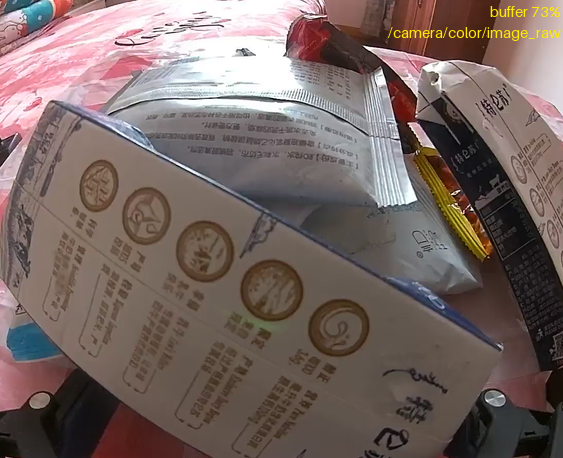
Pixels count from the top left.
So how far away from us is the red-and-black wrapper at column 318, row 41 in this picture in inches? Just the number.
5.3
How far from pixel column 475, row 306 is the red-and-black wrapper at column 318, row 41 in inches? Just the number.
5.7
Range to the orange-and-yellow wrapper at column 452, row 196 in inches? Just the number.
5.6
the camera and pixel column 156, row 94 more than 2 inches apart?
Yes
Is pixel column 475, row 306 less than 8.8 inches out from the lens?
Yes
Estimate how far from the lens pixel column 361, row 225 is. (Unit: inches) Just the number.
4.7
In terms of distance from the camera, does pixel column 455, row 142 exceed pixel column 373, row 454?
Yes
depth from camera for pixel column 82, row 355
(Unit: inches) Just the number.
2.5
